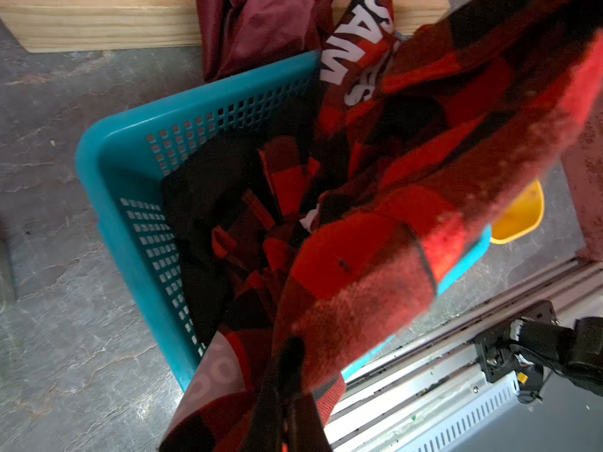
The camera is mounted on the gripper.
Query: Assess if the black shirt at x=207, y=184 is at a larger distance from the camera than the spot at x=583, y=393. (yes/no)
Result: no
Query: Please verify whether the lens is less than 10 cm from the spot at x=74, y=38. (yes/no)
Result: no
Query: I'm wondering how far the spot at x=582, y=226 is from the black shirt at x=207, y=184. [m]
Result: 0.791 m
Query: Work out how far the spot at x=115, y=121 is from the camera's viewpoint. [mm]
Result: 175 mm
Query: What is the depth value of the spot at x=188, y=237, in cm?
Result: 20.5 cm
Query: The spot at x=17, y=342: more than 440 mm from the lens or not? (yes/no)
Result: no
